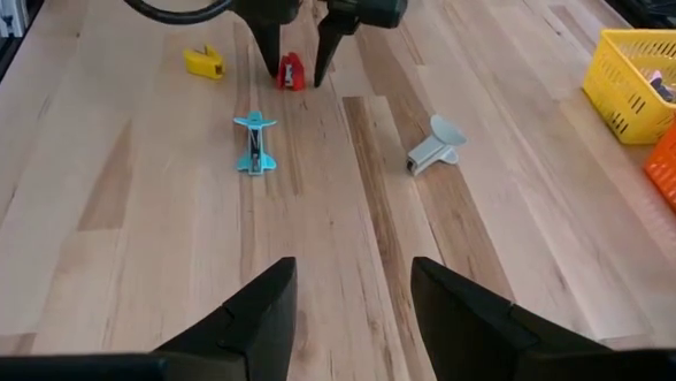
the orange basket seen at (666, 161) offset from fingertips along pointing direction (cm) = 20.9
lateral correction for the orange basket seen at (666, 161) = right
